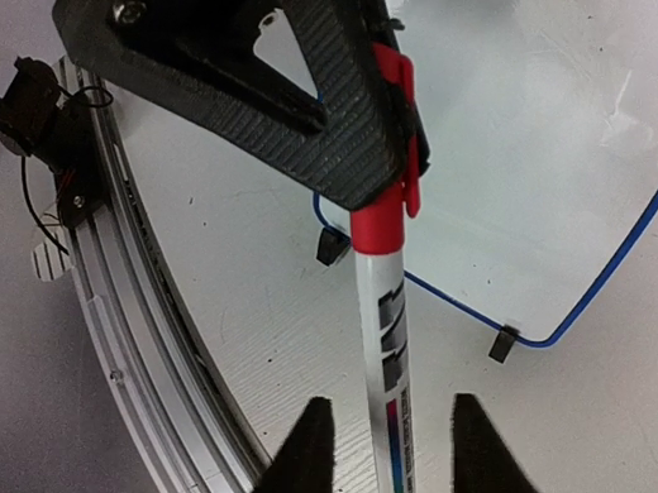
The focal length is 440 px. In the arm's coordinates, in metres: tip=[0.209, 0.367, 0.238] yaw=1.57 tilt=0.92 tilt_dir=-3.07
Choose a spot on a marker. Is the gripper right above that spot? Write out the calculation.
Marker: pixel (389, 358)
Going straight down, the gripper lands at: (405, 410)
Gap right in the picture: about -0.003 m
Gap up in the picture: about 0.013 m
Picture right, in the arm's axes = (cos(yaw), sin(yaw)) = (cos(1.57), sin(1.57)) = (0.001, 1.000)
Picture up, in the arm's axes = (-sin(yaw), cos(yaw)) = (-1.000, 0.001)
Move = gap right * picture right + gap up * picture up = -0.003 * (0.001, 1.000) + 0.013 * (-1.000, 0.001) = (-0.013, -0.003) m
New position = tip + move = (0.209, 0.367) + (-0.013, -0.003) = (0.196, 0.364) m
Length of the move = sqrt((-0.013)^2 + (-0.003)^2) = 0.013 m
Lined up (within 0.02 m)? 0.013 < 0.02, so yes
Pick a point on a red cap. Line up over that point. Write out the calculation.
Red cap: pixel (380, 228)
Going straight down, the gripper lands at: (405, 410)
Gap right in the picture: about -0.002 m
Gap up in the picture: about 0.038 m
Picture right, in the arm's axes = (cos(yaw), sin(yaw)) = (cos(1.57), sin(1.57)) = (0.001, 1.000)
Picture up, in the arm's axes = (-sin(yaw), cos(yaw)) = (-1.000, 0.001)
Move = gap right * picture right + gap up * picture up = -0.002 * (0.001, 1.000) + 0.038 * (-1.000, 0.001) = (-0.038, -0.002) m
New position = tip + move = (0.209, 0.367) + (-0.038, -0.002) = (0.171, 0.365) m
Length of the move = sqrt((-0.038)^2 + (-0.002)^2) = 0.038 m
Lined up before moving (within 0.02 m)? 0.038 >= 0.02, so no
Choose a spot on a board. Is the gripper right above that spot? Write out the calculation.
Board: pixel (594, 116)
Going straight down, the gripper lands at: (405, 410)
Gap right in the picture: about 0.088 m
Gap up in the picture: about 0.120 m
Picture right, in the arm's axes = (cos(yaw), sin(yaw)) = (cos(1.57), sin(1.57)) = (0.001, 1.000)
Picture up, in the arm's axes = (-sin(yaw), cos(yaw)) = (-1.000, 0.001)
Move = gap right * picture right + gap up * picture up = 0.088 * (0.001, 1.000) + 0.120 * (-1.000, 0.001) = (-0.120, 0.088) m
New position = tip + move = (0.209, 0.367) + (-0.120, 0.088) = (0.089, 0.455) m
Length of the move = sqrt((-0.120)^2 + 0.088^2) = 0.149 m
Lined up (within 0.02 m)? 0.149 >= 0.02, so no
